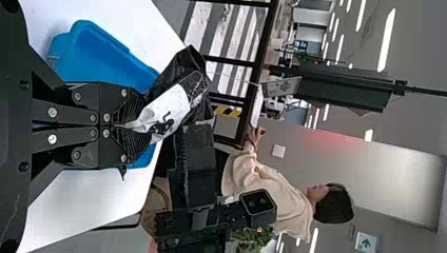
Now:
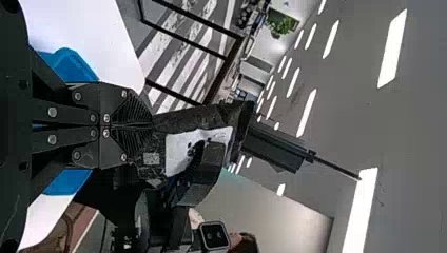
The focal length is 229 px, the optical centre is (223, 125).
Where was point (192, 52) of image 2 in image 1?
[237, 14]
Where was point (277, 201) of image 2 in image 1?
[367, 149]
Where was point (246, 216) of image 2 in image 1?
[331, 169]
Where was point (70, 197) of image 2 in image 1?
[151, 172]
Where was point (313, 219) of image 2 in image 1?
[417, 161]
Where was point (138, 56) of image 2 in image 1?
[185, 35]
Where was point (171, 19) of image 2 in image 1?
out of view
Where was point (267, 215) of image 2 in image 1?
[356, 164]
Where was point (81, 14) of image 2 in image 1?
out of view
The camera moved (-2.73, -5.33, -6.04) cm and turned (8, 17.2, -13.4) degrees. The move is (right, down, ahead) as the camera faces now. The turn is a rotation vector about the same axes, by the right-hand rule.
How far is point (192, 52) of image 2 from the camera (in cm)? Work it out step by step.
Match in image 1: (237, 14)
Lens distortion: small
Corrected for the turn = (237, 14) rotated by (-8, -17.2, 13.4) degrees = (190, 48)
Disparity in y = 48 - 52 = -4 px, too small to triangulate
Estimated depth ≈ 411.5 cm
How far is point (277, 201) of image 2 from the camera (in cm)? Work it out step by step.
Match in image 1: (367, 149)
Lens distortion: small
Corrected for the turn = (367, 149) rotated by (-8, -17.2, 13.4) degrees = (276, 199)
Disparity in y = 199 - 201 = -2 px, too small to triangulate
Estimated depth ≈ 242.0 cm
